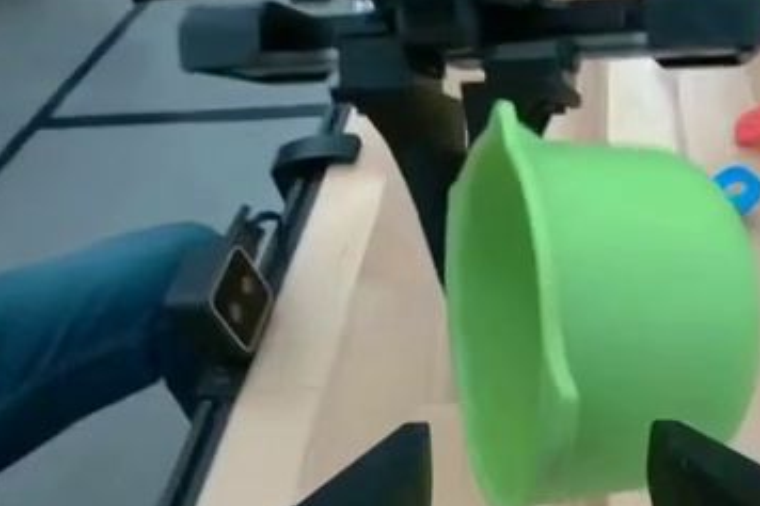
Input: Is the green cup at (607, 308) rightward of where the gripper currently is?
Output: yep
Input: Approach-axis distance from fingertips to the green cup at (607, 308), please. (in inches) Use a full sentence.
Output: The remaining forward travel before the fingers are even with the green cup at (607, 308) is 0.9 in.
